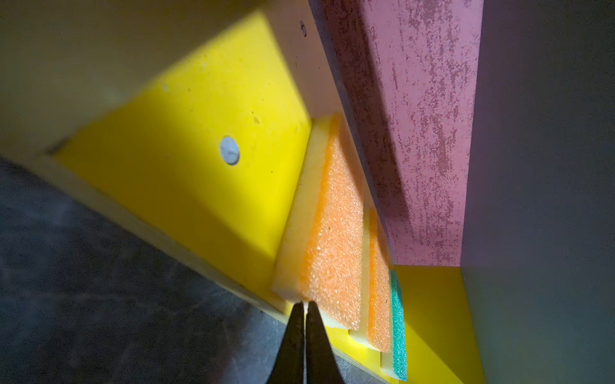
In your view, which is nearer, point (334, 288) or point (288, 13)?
point (334, 288)

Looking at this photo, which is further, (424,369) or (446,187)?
(446,187)

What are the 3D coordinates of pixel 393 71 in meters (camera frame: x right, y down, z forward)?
(0.127, -0.160, 0.311)

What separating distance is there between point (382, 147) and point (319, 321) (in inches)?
14.65

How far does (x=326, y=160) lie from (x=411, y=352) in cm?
41.0

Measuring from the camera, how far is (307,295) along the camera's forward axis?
89mm

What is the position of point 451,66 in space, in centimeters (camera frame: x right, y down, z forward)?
(19.5, -15.6, 28.9)

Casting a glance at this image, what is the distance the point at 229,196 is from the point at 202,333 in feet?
0.15

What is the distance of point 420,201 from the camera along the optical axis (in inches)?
18.73

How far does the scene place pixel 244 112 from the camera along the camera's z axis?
91mm

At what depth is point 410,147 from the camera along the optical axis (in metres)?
0.39

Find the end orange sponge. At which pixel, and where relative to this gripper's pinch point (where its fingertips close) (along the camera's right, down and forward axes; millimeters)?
(333, 226), offset (16, -33, 22)

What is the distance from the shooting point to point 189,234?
64 mm

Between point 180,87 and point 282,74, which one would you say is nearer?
point 180,87

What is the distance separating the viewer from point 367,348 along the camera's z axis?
0.22 m

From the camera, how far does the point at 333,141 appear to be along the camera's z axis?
13.5 centimetres

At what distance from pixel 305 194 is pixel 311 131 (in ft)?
0.17

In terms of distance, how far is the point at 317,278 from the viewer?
9.5cm
